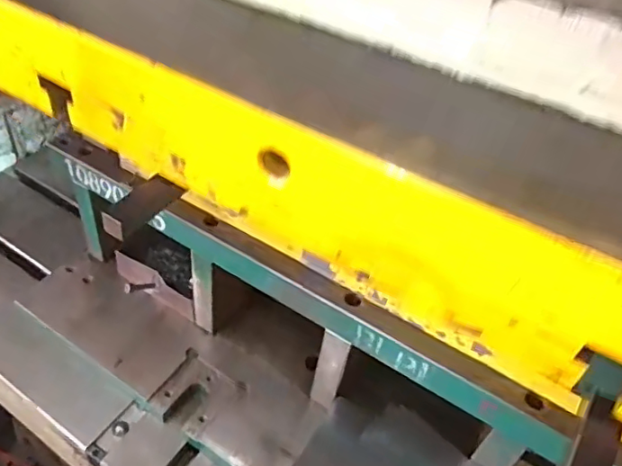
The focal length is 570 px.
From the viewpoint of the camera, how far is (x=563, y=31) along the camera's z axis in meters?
0.34

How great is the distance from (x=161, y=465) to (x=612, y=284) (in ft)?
2.09

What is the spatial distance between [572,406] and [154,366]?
1.765ft

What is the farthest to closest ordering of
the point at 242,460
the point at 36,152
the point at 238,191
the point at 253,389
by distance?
the point at 36,152 > the point at 253,389 > the point at 242,460 > the point at 238,191

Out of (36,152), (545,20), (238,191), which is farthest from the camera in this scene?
(36,152)

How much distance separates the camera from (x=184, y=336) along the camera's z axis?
0.84 meters

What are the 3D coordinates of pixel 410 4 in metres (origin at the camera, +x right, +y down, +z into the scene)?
(0.061, -0.145, 0.377)

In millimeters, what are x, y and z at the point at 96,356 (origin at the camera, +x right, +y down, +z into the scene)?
(-324, 187, 813)

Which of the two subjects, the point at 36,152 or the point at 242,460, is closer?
the point at 242,460

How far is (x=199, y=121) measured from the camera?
36.8 cm

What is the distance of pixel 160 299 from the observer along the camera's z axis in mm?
866

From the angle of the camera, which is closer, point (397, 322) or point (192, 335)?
point (397, 322)

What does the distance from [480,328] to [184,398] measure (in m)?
0.56

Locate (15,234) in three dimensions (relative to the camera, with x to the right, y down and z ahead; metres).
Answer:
(-0.532, 0.003, 0.958)

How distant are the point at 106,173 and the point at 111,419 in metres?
0.35

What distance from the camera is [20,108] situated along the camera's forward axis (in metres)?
1.12

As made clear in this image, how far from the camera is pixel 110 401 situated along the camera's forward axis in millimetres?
777

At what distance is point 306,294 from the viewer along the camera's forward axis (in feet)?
2.30

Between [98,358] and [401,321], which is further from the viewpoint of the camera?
[98,358]

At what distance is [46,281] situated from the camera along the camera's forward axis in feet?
2.94

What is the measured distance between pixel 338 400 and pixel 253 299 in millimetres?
254

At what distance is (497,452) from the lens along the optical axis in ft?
2.06

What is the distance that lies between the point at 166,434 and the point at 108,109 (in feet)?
1.69
